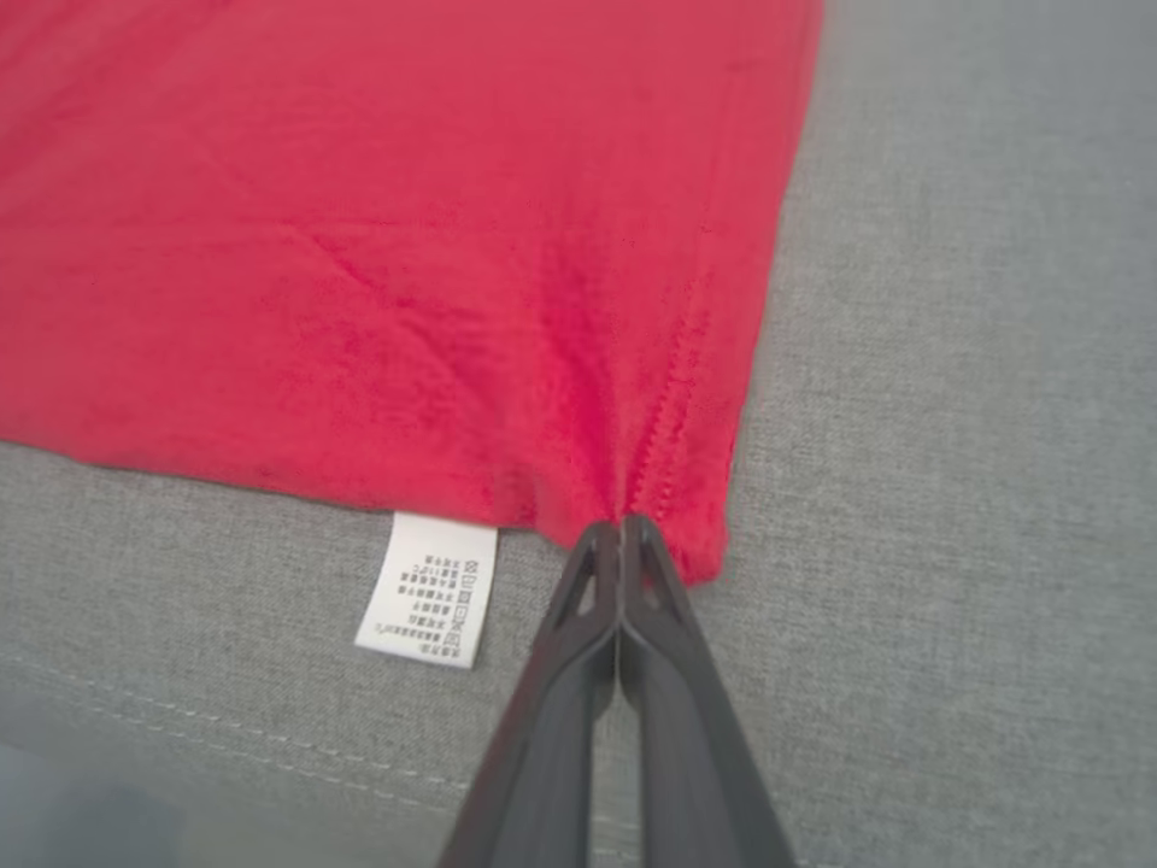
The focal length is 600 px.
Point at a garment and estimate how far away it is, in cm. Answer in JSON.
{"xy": [312, 248], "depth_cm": 15.8}
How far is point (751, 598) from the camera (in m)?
0.116
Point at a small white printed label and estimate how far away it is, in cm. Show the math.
Location: (424, 613)
Edge pixels: (413, 657), (444, 519)
Span in pixels = √((444 - 413)² + (657 - 519)²) = 141 px
Actual span ≈ 3.0 cm
Distance from the camera = focal length · actual span / span in pixels = 600 · 3.0 / 141 = 12.8 cm
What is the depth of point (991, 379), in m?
0.120
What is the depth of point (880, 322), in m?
0.127
